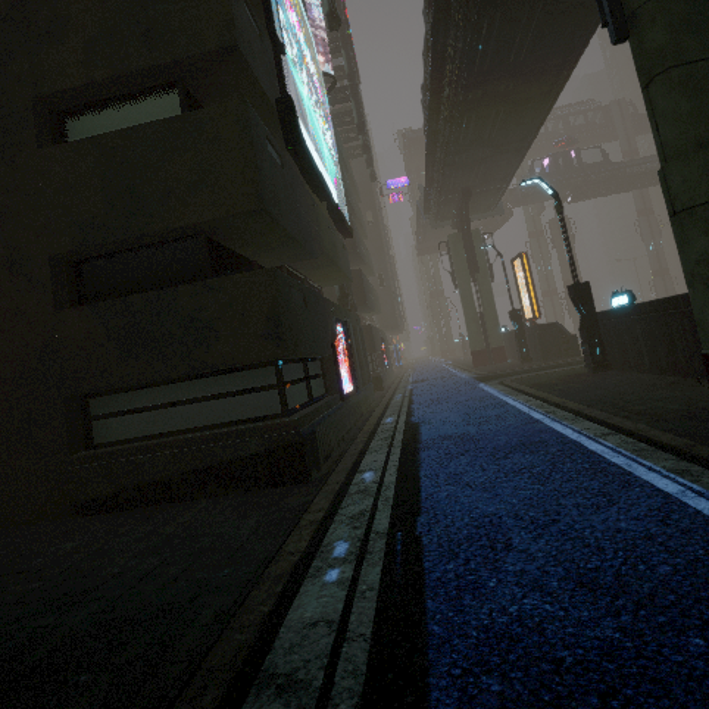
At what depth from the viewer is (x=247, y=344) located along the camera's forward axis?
25.4 ft

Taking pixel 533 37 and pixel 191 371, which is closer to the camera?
pixel 191 371

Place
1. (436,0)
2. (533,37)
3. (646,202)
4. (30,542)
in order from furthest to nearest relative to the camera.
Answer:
(646,202) > (533,37) > (436,0) > (30,542)

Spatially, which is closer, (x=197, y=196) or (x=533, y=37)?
(x=197, y=196)

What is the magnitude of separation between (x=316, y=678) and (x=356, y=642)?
1.23 feet

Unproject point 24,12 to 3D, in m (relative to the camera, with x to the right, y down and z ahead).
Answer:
(-6.22, -6.44, 8.24)

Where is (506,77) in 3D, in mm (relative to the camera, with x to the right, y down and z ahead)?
(5605, -10260, 16429)

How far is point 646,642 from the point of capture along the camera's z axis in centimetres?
275

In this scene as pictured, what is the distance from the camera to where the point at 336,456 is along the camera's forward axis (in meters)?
9.30

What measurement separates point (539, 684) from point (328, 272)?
14951 millimetres

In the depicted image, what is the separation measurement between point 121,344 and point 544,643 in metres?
7.45

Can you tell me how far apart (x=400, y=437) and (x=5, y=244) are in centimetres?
845

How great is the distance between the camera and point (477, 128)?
2028 cm

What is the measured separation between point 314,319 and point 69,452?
16.6ft

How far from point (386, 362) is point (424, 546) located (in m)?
26.3

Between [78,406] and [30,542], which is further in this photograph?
[78,406]

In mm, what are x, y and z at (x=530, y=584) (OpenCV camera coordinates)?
(1256, 1625, 3554)

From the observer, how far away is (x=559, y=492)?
531cm

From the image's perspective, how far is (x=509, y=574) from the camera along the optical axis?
3754 millimetres

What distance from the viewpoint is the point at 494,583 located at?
367 centimetres

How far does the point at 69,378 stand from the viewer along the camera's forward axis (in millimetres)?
8154

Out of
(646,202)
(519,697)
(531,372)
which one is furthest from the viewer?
(646,202)

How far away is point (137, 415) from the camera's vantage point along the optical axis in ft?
28.0
